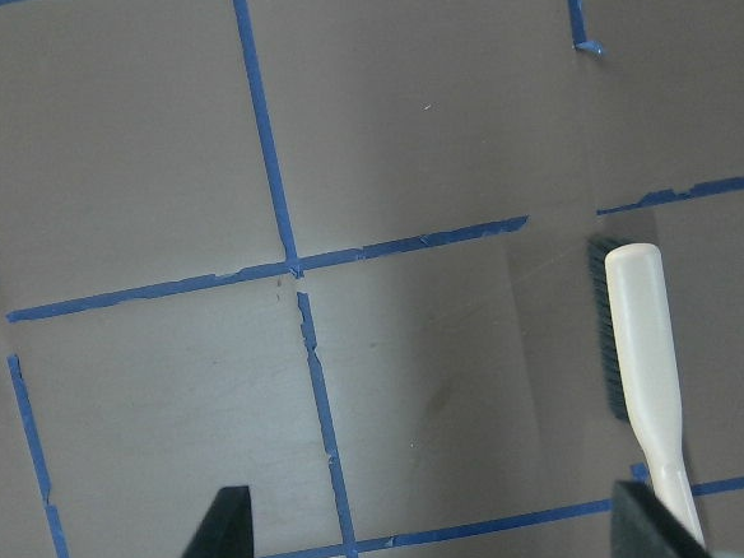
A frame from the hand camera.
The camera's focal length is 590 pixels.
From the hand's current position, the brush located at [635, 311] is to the right.
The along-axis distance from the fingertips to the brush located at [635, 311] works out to 25 cm.
